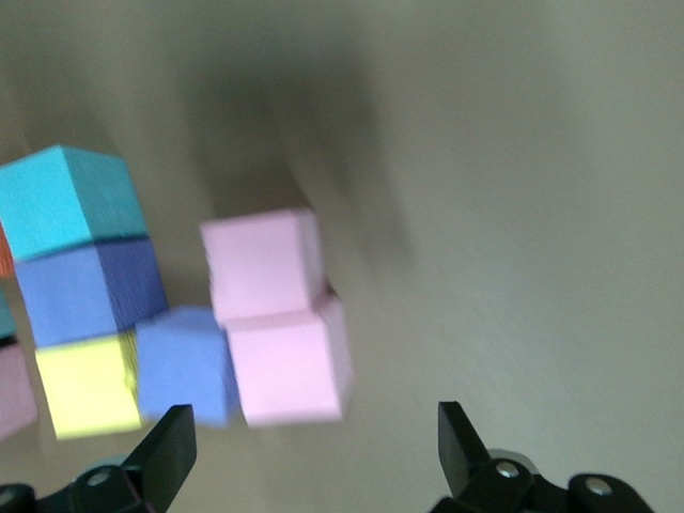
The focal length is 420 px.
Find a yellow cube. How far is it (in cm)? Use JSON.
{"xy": [89, 376], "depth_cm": 26.8}
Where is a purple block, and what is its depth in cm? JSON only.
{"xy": [17, 401], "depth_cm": 33.3}
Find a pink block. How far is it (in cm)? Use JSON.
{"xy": [264, 257], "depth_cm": 24.1}
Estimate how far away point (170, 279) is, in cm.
32.0
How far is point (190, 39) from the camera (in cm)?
29.9
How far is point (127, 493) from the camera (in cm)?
9.5
